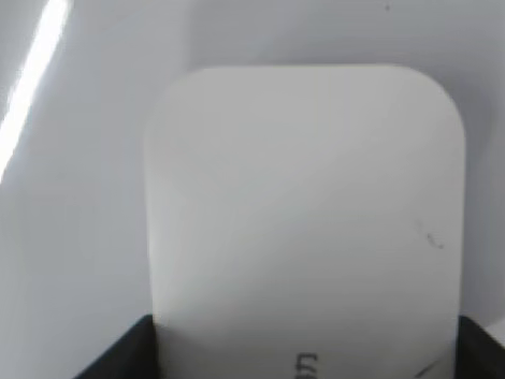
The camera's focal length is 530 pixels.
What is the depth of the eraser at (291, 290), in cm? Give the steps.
Actual size: about 6.0 cm
Endpoints: (152, 290), (460, 290)
Size in pixels = 460 - 152 = 308 px
Depth = focal length * actual size / size in pixels = 530 * 6.0 / 308 = 10.3 cm
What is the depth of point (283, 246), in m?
0.100
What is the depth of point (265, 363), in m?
0.105
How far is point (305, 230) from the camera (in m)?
0.099
